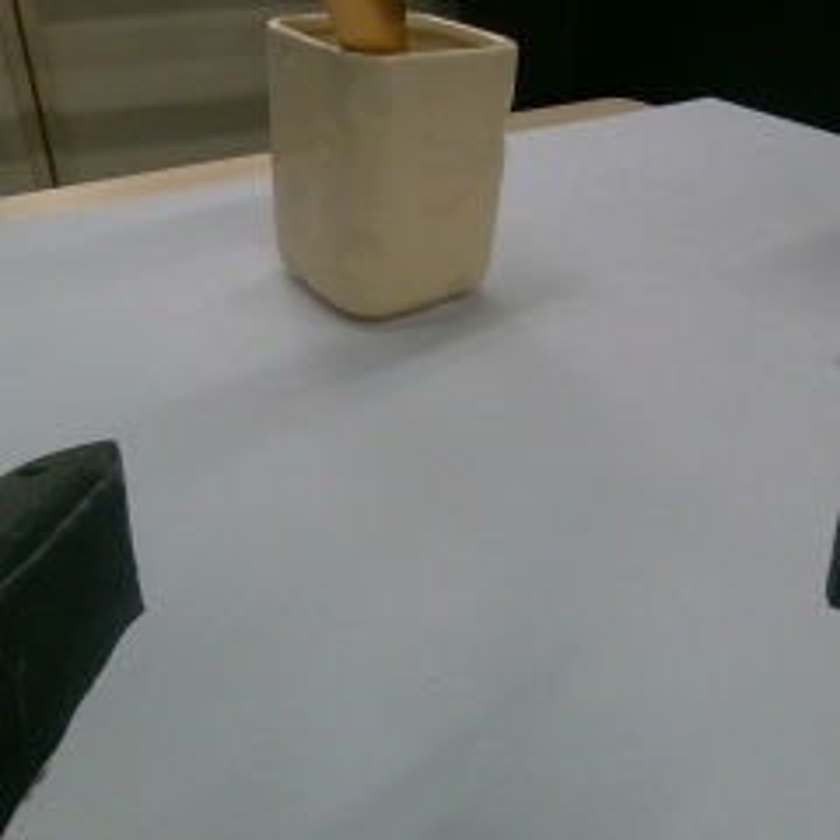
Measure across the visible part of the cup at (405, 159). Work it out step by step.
Real span ≈ 9.7 cm
Edges: (271, 159), (502, 159)
Span in pixels = 502 - 271 = 231 px
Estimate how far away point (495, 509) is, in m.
0.242
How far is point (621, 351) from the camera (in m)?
0.325
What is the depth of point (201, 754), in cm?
17.2
